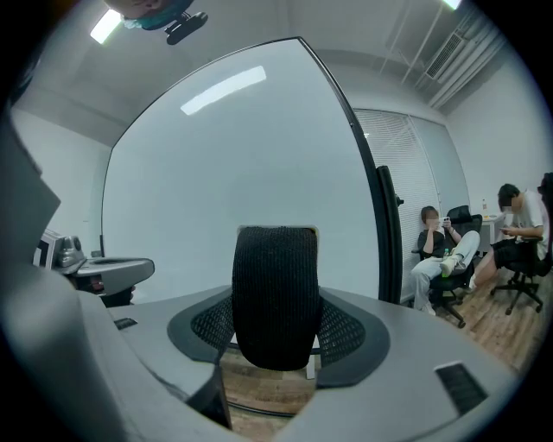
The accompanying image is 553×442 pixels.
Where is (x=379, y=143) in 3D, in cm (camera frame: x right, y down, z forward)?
(118.4, -87.8, 115.5)

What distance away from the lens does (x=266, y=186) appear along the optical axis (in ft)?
0.68

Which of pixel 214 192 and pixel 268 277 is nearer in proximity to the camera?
pixel 268 277

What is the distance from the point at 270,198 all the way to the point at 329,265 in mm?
140

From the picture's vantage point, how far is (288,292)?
0.08 metres

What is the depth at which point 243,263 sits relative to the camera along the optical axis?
0.09 meters

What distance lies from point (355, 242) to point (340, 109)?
243mm

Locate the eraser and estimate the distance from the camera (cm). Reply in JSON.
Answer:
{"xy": [276, 294], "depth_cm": 8.1}

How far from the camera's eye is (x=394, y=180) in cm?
111.5

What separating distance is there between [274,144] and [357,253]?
0.735ft

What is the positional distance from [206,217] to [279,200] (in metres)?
0.14

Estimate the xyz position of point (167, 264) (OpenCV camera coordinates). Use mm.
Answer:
(-262, 107, 248)

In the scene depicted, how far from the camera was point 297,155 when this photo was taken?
20.0 cm

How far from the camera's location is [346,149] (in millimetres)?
186

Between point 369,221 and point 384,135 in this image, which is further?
point 384,135

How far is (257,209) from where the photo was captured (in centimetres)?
20.9

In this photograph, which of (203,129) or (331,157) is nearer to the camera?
(331,157)

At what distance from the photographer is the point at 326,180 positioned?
0.19 m
